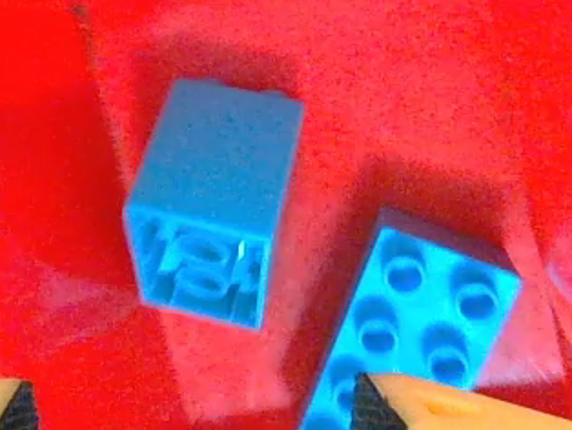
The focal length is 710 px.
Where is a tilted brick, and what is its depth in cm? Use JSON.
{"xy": [219, 203], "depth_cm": 15.0}
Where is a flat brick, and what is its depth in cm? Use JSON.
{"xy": [410, 330], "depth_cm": 16.0}
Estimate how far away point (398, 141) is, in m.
0.17
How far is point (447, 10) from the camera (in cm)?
16.5
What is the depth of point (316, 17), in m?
0.17
